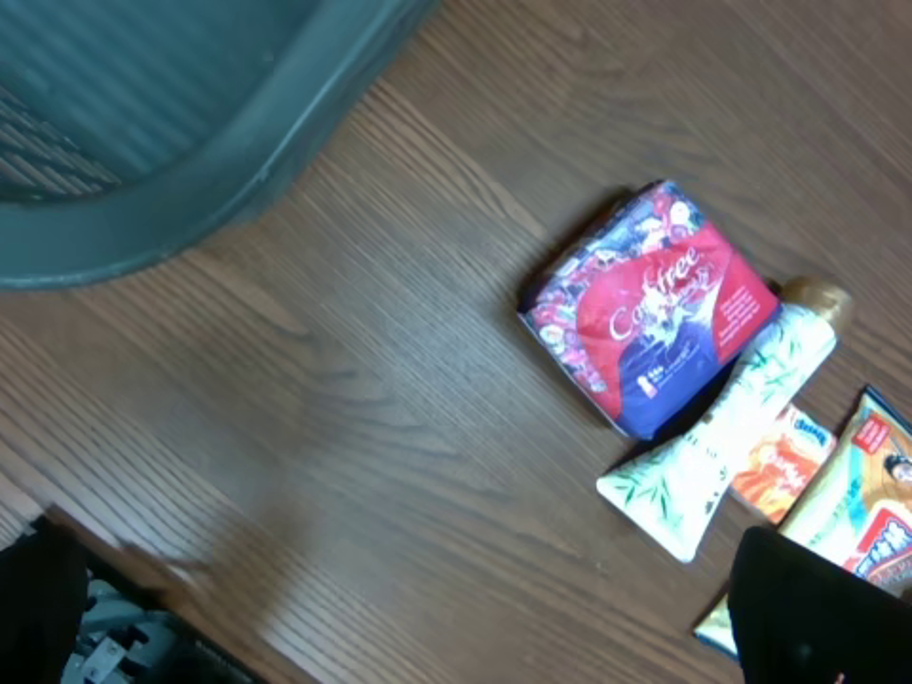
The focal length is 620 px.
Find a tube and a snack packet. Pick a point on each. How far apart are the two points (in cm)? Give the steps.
Tube: pixel (667, 487), depth ≈ 40.4 cm
Snack packet: pixel (789, 455), depth ≈ 42.6 cm
Gap in the image plane ≈ 9.7 cm
Depth gap = 42.6 - 40.4 = 2.2 cm
Straight-line distance = √(gap in the image plane² + depth gap²) = √(9.7² + 2.2²) = 9.9 cm
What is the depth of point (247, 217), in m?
0.407
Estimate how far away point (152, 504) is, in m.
0.406
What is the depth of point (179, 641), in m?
0.379
